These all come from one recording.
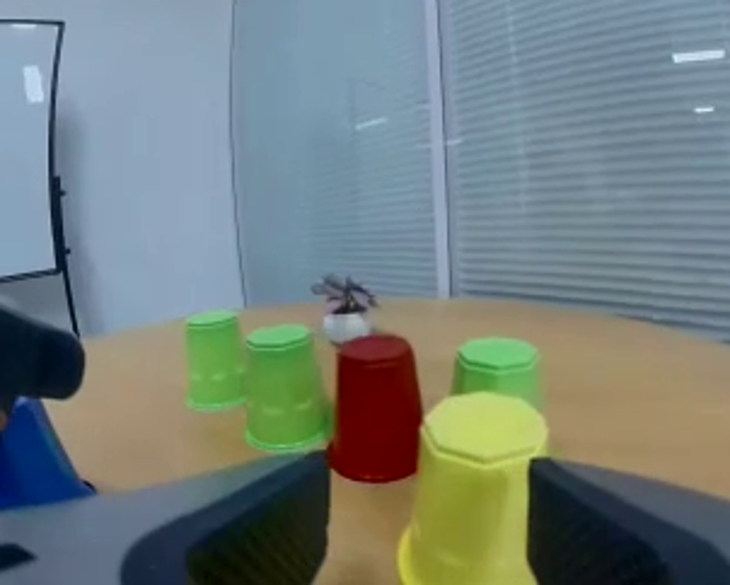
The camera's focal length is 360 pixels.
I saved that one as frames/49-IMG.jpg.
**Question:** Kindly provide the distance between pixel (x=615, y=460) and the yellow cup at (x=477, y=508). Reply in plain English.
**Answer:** About 15.1 cm apart.

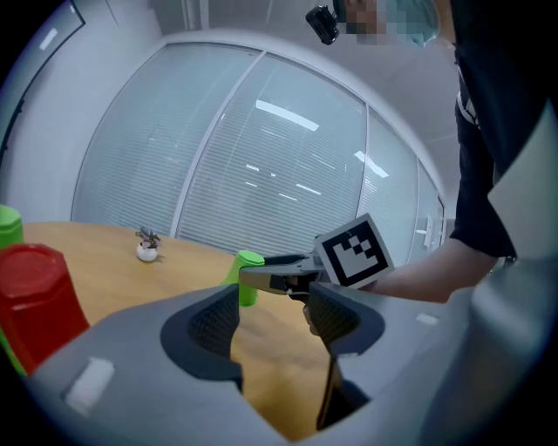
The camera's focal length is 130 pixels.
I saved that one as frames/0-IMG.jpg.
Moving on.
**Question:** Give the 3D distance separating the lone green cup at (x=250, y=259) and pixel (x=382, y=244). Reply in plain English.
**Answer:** I'd say 17.4 cm.

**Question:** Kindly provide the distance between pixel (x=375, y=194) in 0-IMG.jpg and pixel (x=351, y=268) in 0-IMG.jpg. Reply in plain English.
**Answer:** Roughly 114.9 cm.

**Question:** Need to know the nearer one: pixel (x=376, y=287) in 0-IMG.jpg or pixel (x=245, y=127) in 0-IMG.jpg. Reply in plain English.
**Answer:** Pixel (x=376, y=287) in 0-IMG.jpg is closer to the camera.

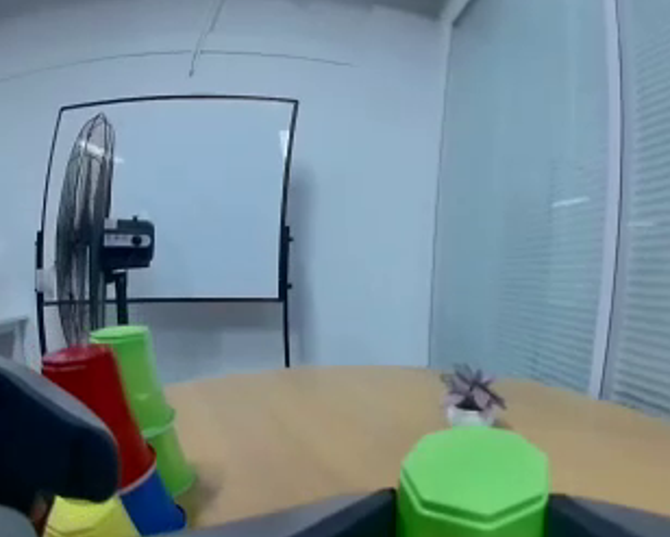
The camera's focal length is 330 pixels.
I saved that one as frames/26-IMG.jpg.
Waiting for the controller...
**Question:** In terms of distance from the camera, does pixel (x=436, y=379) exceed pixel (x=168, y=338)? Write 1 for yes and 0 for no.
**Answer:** 0

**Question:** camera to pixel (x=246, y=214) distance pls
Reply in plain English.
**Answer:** It's 152.4 cm away.

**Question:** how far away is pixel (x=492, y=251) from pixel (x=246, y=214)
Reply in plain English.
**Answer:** Straight line: 104.3 cm.

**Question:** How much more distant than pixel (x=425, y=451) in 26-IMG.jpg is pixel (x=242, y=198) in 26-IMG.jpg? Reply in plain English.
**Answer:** Roughly 143.4 cm farther from the camera.

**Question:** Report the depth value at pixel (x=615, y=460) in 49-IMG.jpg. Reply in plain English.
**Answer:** Roughly 19.5 cm from the viewpoint.

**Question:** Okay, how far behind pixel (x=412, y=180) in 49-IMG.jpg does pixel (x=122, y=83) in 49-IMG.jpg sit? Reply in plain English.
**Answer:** 50.1 cm behind.

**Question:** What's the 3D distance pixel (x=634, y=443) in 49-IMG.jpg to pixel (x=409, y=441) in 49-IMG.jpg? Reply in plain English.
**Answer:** About 16.2 cm, straight-line.

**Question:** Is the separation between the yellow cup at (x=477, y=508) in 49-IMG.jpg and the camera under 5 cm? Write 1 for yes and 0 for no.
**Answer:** 0

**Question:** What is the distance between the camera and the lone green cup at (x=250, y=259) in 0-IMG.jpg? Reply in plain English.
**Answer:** I'd estimate 19.8 cm.

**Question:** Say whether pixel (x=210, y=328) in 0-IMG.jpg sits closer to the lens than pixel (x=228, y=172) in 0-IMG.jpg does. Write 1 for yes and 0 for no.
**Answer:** 1

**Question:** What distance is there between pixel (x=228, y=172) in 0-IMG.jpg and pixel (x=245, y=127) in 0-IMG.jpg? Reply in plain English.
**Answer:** I get 30.9 cm.

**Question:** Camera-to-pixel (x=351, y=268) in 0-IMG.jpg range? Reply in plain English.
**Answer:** Estimated at 11.7 cm.

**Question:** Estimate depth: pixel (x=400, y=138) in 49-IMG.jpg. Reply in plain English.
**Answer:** It's 81.6 cm away.

